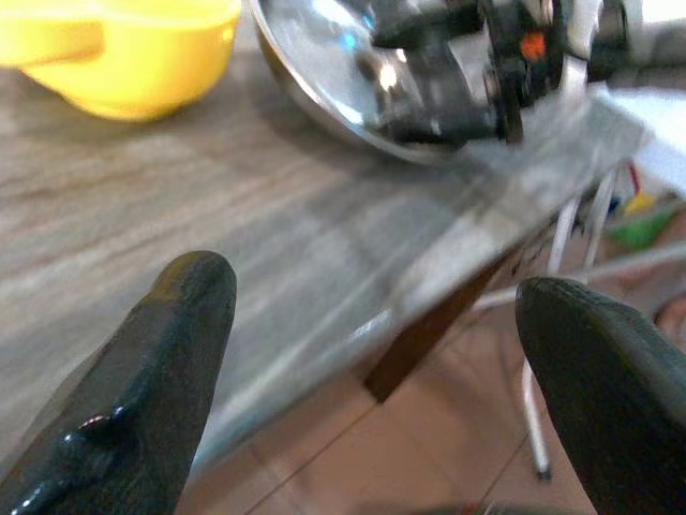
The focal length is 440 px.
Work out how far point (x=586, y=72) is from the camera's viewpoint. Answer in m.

0.219 m

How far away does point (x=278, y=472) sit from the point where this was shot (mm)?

801 mm

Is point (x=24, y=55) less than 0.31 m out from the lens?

Yes

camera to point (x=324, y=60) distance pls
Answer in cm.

26.2 cm

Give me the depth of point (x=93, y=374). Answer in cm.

6.0 cm

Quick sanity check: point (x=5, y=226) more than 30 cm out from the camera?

No

